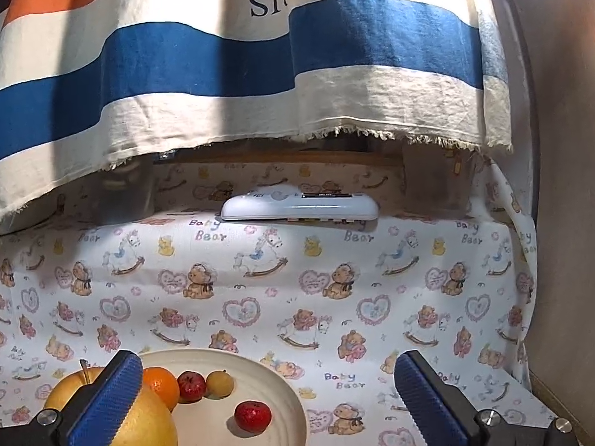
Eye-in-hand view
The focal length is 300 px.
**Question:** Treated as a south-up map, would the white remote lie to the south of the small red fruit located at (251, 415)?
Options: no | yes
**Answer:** yes

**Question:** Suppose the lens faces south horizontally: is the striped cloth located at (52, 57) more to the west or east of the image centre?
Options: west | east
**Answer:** east

